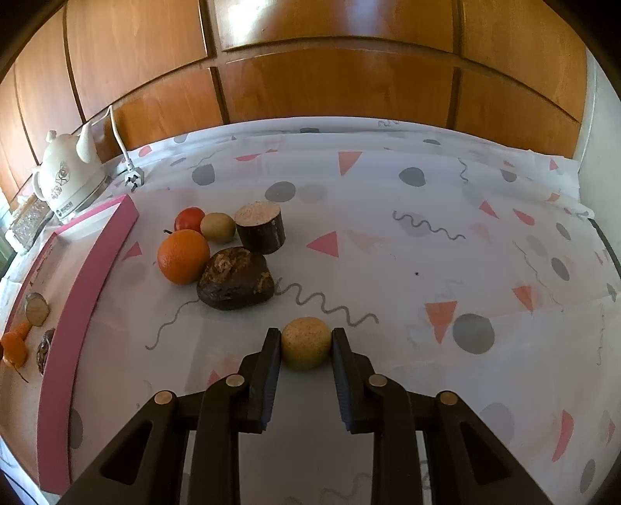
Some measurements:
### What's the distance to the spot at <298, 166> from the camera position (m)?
about 0.230 metres

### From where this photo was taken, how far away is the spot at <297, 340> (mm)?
about 105 millimetres

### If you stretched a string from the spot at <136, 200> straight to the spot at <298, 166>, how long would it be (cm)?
about 21.3 centimetres

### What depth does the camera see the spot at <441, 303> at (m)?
about 0.133 metres

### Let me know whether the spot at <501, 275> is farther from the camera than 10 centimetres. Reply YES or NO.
YES

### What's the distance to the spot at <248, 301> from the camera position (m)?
about 0.134 metres

